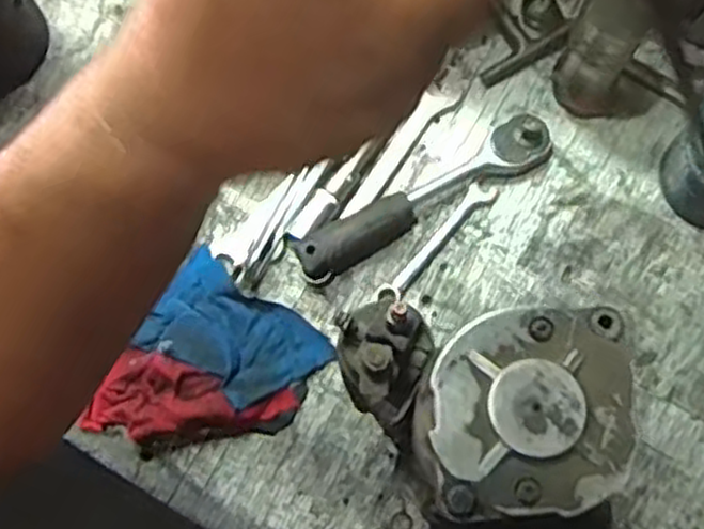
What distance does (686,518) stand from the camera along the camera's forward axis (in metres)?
0.642

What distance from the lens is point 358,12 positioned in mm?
167

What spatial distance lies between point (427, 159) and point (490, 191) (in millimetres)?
63

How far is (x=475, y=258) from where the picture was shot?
0.710 meters

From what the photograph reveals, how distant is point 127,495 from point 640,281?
3.178ft

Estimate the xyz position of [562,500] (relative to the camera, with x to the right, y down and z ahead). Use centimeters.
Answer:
(8.3, 9.3, 32.3)

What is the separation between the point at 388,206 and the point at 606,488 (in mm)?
399

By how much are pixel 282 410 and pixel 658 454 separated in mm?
303

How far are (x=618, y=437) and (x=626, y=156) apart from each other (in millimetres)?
455

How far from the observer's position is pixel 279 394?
67.0 centimetres

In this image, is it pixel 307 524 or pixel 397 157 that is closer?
pixel 307 524

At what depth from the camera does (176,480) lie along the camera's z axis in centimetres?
65.9

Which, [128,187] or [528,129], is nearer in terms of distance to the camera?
[128,187]

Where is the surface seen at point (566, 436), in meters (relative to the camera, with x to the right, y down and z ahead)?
(0.086, 0.069, 0.328)

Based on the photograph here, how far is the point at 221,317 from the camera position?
688 mm

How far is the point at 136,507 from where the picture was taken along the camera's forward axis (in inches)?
53.62

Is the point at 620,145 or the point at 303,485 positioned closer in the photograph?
the point at 303,485

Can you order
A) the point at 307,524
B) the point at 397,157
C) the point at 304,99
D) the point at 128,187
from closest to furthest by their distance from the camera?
the point at 304,99
the point at 128,187
the point at 307,524
the point at 397,157

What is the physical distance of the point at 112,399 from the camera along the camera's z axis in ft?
2.175

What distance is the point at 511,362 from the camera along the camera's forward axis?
34.1 cm

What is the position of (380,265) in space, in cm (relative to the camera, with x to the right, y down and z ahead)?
(2.5, 0.1, 71.0)

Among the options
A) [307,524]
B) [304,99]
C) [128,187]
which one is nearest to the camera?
[304,99]

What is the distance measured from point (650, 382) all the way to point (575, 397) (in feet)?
1.232
